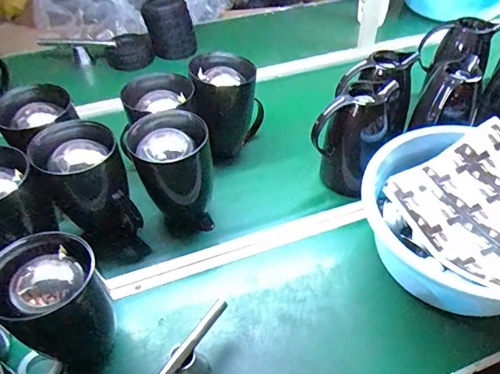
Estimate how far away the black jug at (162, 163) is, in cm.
71.9
